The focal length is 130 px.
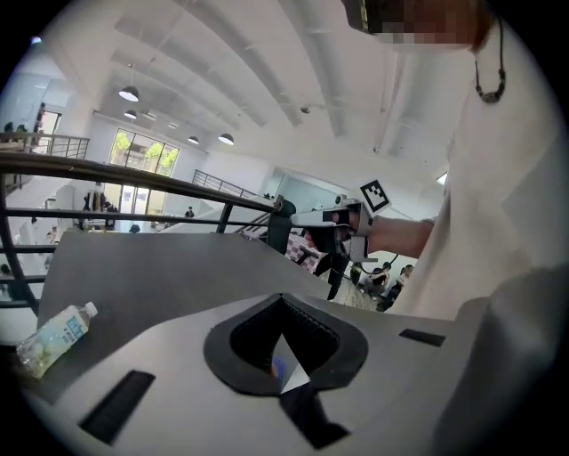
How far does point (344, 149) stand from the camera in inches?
98.59

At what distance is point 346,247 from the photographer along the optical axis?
9.22 inches

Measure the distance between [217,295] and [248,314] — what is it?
42.9cm

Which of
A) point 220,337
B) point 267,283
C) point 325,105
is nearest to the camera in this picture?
point 220,337

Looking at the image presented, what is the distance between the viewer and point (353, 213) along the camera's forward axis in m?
0.220

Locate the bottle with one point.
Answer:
(52, 337)

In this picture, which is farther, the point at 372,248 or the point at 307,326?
the point at 372,248

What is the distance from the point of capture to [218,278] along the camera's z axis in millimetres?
484

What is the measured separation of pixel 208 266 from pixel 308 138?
324.8cm

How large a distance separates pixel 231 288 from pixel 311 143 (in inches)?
126.04

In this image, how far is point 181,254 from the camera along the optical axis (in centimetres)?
50.2

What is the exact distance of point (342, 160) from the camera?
2540 mm

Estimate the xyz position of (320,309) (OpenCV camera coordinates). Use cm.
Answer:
(2.5, 5.6, 8.1)

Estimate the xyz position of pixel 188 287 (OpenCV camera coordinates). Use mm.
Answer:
(-316, 200, 372)

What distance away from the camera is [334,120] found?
195.8cm

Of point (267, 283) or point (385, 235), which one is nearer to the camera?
point (385, 235)

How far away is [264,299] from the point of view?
97 mm

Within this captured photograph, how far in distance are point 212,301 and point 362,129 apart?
296.6 cm
